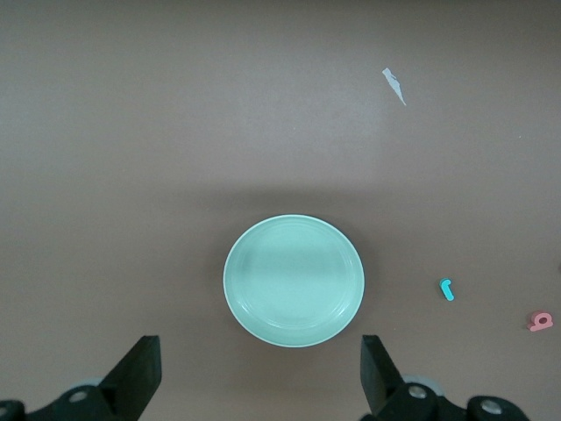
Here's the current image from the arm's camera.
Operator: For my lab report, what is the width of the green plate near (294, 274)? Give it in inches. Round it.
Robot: I'd estimate 8 inches.
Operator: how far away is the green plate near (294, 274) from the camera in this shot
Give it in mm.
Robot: Its depth is about 497 millimetres.
